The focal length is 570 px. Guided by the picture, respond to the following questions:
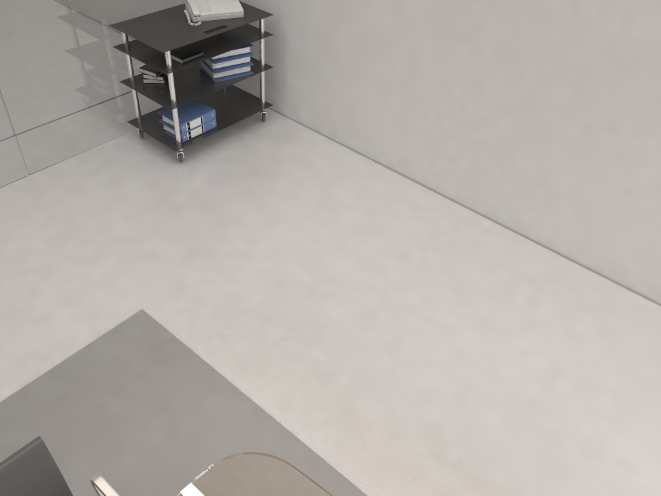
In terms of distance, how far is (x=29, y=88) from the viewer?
3648mm

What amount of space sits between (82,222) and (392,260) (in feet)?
6.45

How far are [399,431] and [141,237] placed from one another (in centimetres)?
196

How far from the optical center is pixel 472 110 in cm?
361

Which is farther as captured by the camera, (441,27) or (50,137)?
(50,137)

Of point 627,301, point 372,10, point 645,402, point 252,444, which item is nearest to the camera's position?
point 252,444

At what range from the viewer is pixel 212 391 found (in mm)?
2770

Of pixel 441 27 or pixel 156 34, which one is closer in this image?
pixel 441 27

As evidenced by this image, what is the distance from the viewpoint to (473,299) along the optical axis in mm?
3359

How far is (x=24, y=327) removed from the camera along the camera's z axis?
9.79 feet

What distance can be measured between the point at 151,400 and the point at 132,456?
0.28m

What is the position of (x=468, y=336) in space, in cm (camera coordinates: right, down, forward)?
(76, 49, 314)

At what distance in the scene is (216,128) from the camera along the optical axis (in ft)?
14.1

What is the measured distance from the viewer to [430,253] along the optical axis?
363cm

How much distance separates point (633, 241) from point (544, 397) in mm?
1149

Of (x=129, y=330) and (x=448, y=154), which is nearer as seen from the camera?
(x=129, y=330)

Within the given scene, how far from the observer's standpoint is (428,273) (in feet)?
11.5

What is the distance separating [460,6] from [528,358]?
2.04 metres

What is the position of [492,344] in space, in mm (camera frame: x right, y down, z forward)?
(880, 525, 3115)

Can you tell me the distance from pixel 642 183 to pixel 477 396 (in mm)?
1502

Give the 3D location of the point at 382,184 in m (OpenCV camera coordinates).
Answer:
(0.38, -0.46, 4.15)

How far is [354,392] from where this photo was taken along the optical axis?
9.28 ft

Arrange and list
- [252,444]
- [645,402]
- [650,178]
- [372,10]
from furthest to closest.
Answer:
[372,10], [650,178], [645,402], [252,444]
